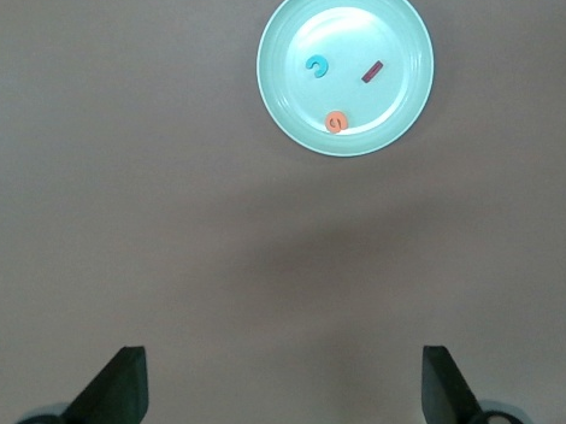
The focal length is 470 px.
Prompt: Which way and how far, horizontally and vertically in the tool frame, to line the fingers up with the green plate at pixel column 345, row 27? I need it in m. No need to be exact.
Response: Move the gripper 0.04 m to the right and 0.20 m up.

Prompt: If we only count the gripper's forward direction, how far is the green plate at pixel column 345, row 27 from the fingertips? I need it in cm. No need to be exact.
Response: That'd be 38 cm.

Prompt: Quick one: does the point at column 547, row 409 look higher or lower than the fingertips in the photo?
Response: The point at column 547, row 409 is lower in the photo.

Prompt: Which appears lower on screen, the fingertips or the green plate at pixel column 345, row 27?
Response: The fingertips are lower in the shot.

